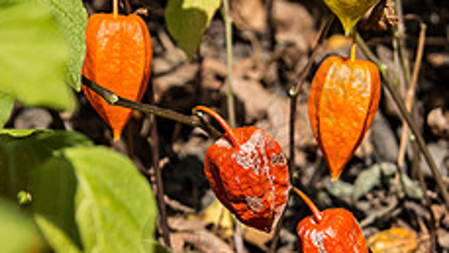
1. What's the distance to the green stem at pixel (418, 140) from the camera position? Answer in m. Leave out the unit.
0.583
2. Estimate the distance between the camera and the spot at (53, 169). Answer in m. Leave out the unit.
0.403
3. For this image, determine the depth of the leaf with serrated edge at pixel (99, 228). Answer in m. Leave out the unit.
0.401
4. Judging by depth only, is the spot at (193, 201) nearer to the viewer than the wrinkled orange husk at pixel (116, 63)?
no
